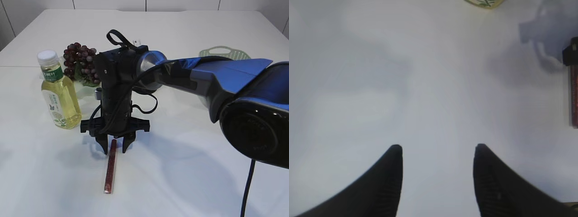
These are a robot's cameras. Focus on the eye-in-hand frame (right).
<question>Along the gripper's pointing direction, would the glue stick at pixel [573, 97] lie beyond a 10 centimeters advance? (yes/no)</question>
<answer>yes</answer>
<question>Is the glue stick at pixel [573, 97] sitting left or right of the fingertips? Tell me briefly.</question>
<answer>The glue stick at pixel [573, 97] is positioned to the gripper's right.</answer>
